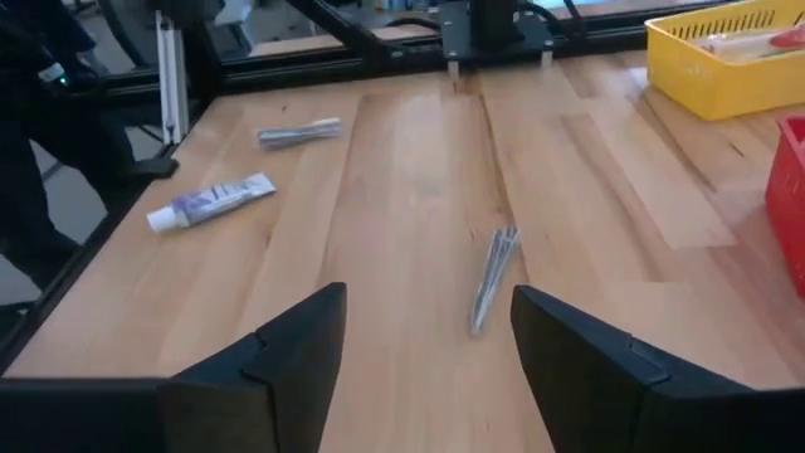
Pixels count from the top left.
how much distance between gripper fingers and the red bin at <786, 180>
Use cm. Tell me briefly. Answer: I'd put it at 26.0 cm.
